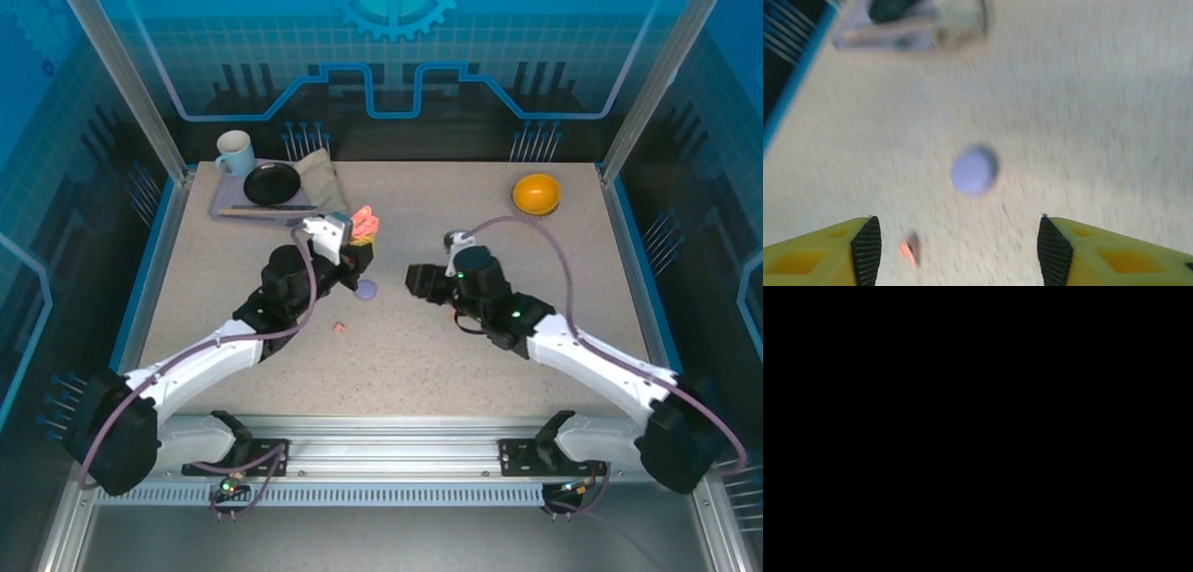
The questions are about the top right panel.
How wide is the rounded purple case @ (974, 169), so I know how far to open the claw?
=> 5.6 cm.
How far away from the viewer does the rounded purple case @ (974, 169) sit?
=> 31.4 cm.
